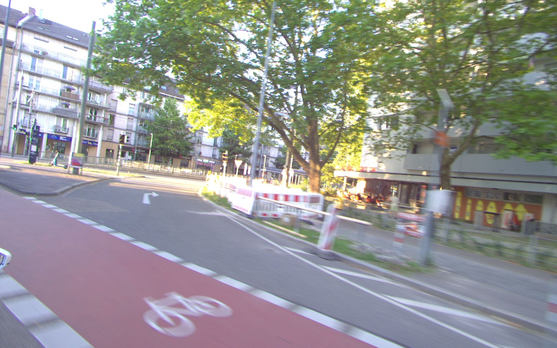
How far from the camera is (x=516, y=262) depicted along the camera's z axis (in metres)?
8.35

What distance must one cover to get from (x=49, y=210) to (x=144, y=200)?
4368mm

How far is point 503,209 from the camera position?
20.7m

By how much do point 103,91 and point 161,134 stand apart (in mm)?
11638

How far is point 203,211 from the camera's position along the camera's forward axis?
11.2 metres

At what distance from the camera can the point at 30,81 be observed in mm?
44860

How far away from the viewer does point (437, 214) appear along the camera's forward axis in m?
6.56

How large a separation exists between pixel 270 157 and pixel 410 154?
51967mm

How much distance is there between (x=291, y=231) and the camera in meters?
8.80

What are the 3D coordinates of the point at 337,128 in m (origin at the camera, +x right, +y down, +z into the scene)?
(5.00, -4.46, 24.96)

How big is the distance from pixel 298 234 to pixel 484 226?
62.6ft

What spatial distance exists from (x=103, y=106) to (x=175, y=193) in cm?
4425

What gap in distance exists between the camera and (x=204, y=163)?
66.0 metres

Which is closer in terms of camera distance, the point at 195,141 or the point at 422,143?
the point at 422,143

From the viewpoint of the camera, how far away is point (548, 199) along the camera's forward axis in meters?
18.8

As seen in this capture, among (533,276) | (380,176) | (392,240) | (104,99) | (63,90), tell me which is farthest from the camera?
(104,99)

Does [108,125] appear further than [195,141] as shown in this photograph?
No

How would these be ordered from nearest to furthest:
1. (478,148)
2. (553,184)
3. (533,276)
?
1. (533,276)
2. (553,184)
3. (478,148)

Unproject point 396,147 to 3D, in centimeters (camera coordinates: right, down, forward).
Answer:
(946, -266, 2329)

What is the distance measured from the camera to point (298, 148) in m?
23.2

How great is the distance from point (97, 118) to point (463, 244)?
59541 millimetres

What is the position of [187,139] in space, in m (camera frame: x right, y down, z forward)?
(-18.90, -8.42, 58.76)

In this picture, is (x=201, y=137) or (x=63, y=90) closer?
(x=63, y=90)
